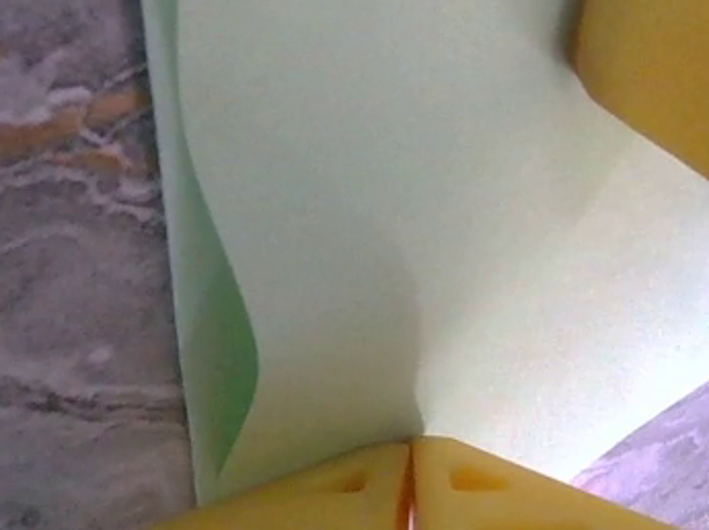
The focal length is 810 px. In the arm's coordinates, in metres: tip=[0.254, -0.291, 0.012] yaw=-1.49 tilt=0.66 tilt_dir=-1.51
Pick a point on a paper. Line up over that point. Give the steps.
Paper: pixel (520, 282)
Spot straight below the gripper: (396, 484)
Offset right in the picture ≈ 0.018 m
Offset up in the picture ≈ 0.021 m
Picture right, in the arm's axes = (cos(yaw), sin(yaw)) = (cos(-1.49), sin(-1.49)) = (0.081, -0.997)
Picture up, in the arm's axes = (-sin(yaw), cos(yaw)) = (0.997, 0.081)
Move = offset right × picture right + offset up × picture up = 0.018 × (0.081, -0.997) + 0.021 × (0.997, 0.081) = (0.022, -0.016) m
Target = tip + move = (0.254, -0.291) + (0.022, -0.016) = (0.276, -0.307) m
Length of the move = √(0.022² + (-0.016)²) = 0.027 m
Lined up to begin with (within 0.02 m)? 0.027 ≥ 0.02, so no
